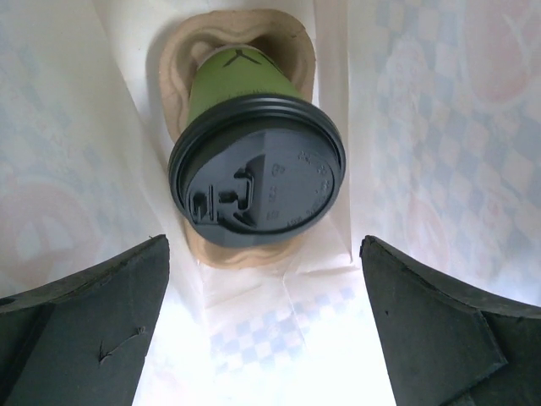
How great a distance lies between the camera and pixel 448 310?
0.243 ft

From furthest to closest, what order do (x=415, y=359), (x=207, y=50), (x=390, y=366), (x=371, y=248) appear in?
(x=207, y=50)
(x=371, y=248)
(x=390, y=366)
(x=415, y=359)

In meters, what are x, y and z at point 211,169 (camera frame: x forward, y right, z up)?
(0.142, -0.028, 0.014)

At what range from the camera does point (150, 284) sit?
12.5 centimetres

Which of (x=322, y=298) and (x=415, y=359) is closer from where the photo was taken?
(x=415, y=359)

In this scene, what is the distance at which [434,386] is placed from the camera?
8.1 centimetres

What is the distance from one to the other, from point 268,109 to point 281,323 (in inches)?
7.39

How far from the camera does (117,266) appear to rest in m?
0.104

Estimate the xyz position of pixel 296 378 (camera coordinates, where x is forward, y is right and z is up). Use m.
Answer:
(0.239, 0.014, -0.128)

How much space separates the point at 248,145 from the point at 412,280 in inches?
3.28

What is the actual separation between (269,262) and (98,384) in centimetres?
23.0

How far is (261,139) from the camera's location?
142 mm

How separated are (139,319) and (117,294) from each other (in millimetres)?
19

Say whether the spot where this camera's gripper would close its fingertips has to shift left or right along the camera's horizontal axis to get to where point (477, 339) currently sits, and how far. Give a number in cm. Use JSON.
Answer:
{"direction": "right", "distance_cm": 4.4}

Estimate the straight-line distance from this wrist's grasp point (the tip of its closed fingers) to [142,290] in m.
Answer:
0.054

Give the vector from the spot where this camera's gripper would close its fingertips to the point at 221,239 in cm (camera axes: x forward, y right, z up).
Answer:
(2.2, -2.3, -0.1)

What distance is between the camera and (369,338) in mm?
254

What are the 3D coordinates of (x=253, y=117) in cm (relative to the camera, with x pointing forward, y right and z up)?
(14.6, -1.0, 3.7)

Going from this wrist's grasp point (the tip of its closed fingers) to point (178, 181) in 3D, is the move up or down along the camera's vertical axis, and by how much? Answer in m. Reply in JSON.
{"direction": "up", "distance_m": 0.027}

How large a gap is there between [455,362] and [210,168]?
0.109m

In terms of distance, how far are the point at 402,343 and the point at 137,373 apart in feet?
0.296

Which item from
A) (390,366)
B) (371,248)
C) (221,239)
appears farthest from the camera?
(221,239)

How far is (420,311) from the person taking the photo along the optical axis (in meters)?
0.088

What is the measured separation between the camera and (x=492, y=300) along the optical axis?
0.255 ft

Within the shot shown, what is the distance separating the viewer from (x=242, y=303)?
28.9 centimetres

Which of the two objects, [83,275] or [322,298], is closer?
[83,275]

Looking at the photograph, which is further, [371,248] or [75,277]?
[371,248]
